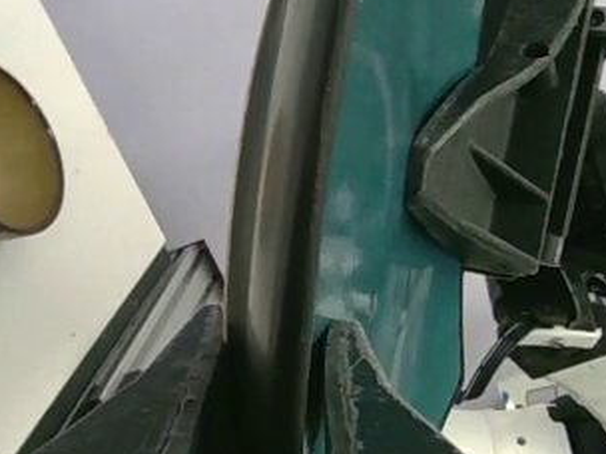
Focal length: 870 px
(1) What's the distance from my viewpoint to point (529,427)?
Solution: 57 centimeters
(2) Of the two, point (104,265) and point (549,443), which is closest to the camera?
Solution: point (549,443)
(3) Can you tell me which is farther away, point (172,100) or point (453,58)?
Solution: point (172,100)
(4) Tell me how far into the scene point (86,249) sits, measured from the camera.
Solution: 68 centimeters
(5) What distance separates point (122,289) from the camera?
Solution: 71 centimeters
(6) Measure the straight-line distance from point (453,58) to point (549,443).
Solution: 41 centimeters
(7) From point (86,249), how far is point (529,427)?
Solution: 36 centimeters
